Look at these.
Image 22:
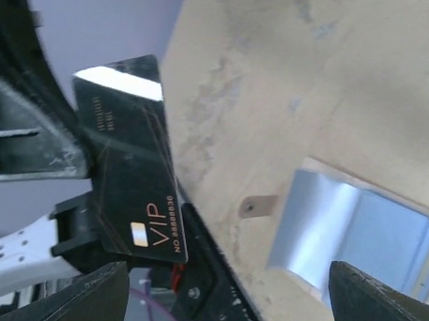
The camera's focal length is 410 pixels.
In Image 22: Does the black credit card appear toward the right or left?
left
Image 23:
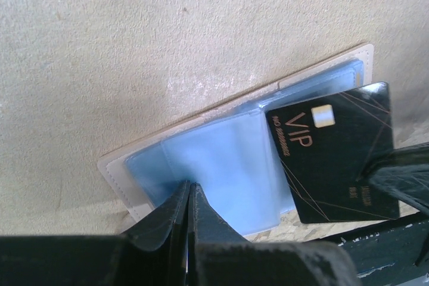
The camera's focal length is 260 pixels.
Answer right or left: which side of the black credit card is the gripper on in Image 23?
left
